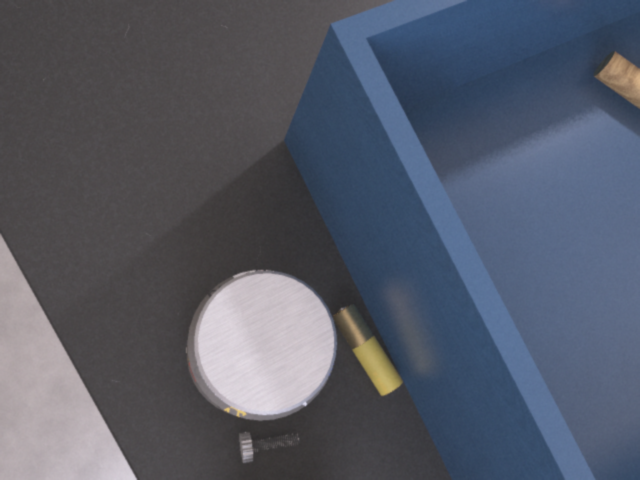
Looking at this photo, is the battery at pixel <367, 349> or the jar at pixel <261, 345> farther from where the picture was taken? The battery
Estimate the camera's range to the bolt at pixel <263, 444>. 0.459 m
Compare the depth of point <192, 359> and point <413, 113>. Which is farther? Point <413, 113>
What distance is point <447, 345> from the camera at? 0.396 m
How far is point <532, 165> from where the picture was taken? 0.555 m
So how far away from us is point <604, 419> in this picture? 0.520 m
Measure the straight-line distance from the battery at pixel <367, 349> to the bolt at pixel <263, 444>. 0.094 m
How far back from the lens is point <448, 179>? 0.538 m
